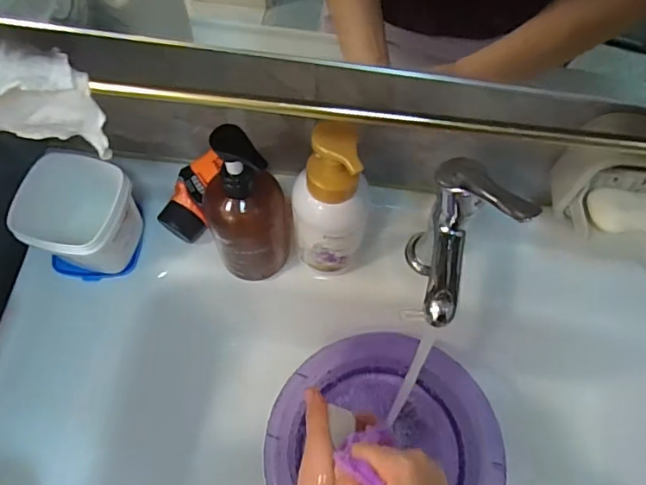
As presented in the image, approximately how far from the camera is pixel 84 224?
20.81 inches

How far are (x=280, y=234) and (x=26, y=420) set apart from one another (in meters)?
0.31

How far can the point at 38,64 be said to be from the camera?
316 millimetres

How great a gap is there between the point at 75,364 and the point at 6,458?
102 millimetres

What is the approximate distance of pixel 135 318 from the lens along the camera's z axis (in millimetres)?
575

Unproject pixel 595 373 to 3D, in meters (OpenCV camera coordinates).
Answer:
(0.338, 0.162, 0.648)

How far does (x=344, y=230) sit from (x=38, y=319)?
1.113 ft

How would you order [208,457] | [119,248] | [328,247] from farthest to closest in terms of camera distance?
[208,457] → [119,248] → [328,247]

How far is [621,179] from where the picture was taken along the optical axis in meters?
0.47

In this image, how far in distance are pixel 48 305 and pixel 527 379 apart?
587mm

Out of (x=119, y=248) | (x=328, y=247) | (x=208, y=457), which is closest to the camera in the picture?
(x=328, y=247)

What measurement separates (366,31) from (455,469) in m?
0.50

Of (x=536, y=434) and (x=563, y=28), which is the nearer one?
(x=563, y=28)

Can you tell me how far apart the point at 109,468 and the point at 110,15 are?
19.17 inches

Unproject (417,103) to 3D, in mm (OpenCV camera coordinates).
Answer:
(84, -124, 465)

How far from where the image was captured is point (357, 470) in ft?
1.24

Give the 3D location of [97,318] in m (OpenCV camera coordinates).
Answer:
(-0.244, 0.082, 0.564)

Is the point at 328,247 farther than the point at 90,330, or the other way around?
the point at 90,330

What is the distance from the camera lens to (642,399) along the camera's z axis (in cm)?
61.1

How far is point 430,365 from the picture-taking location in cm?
61.1

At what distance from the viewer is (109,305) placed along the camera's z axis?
0.57 m

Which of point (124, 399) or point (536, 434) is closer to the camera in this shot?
point (124, 399)

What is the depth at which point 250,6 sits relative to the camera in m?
1.79
